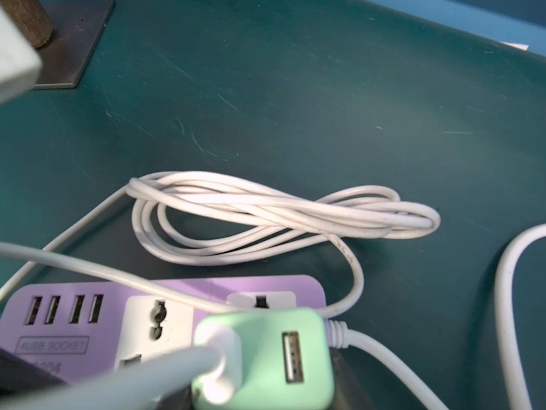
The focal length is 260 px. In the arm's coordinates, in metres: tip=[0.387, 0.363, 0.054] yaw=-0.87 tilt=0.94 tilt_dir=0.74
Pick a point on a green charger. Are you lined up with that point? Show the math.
Green charger: pixel (263, 364)
Going straight down, the gripper lands at: (259, 367)
Gap right in the picture ≈ 0.002 m
Gap up in the picture ≈ 0.001 m
Picture right, in the arm's axes = (cos(yaw), sin(yaw)) = (cos(-0.87), sin(-0.87)) = (0.645, -0.764)
Picture up, in the arm's axes = (-sin(yaw), cos(yaw)) = (0.764, 0.645)
Move = gap right × picture right + gap up × picture up = 0.002 × (0.645, -0.764) + 0.001 × (0.764, 0.645) = (0.002, -0.001) m
New position = tip + move = (0.387, 0.363) + (0.002, -0.001) = (0.389, 0.362) m
Length of the move = √(0.002² + (-0.001)²) = 0.002 m
Lined up (within 0.02 m)? 0.002 < 0.02, so yes
